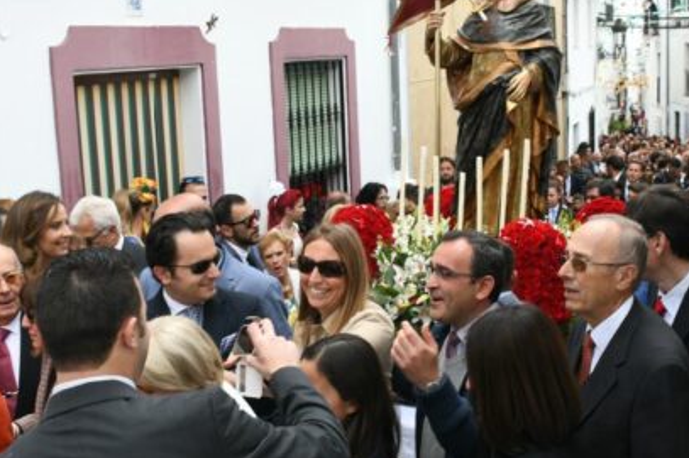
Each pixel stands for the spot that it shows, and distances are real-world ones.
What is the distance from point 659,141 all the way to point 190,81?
17.9 metres

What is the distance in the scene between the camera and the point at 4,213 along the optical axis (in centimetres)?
490

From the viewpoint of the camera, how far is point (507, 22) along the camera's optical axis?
20.1ft

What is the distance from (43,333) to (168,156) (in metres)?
5.69

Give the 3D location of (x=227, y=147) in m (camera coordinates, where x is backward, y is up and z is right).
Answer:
(-8.10, 0.59, -0.85)

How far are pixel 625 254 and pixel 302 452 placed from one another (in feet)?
4.35

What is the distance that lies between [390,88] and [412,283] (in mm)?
6683

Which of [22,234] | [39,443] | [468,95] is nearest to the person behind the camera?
[39,443]

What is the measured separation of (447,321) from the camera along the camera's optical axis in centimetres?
359

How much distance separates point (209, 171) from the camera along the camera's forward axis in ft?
25.8

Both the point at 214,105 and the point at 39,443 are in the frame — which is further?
the point at 214,105

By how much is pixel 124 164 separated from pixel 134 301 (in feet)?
17.4

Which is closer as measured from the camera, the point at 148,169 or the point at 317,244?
the point at 317,244

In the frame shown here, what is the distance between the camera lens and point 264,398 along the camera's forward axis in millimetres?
3214

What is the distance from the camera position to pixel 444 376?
2.92 meters

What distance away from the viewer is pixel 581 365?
3.24 meters

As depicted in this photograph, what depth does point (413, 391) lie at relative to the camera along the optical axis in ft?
10.7

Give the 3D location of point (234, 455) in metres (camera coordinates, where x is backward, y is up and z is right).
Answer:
(-2.06, -0.42, -0.20)

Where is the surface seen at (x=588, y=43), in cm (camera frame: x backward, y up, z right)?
(-2603, 444, 581)

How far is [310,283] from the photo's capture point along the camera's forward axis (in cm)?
392

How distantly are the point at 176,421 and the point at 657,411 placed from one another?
1273 mm

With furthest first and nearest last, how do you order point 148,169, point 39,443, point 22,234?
point 148,169
point 22,234
point 39,443

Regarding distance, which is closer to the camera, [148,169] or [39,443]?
[39,443]
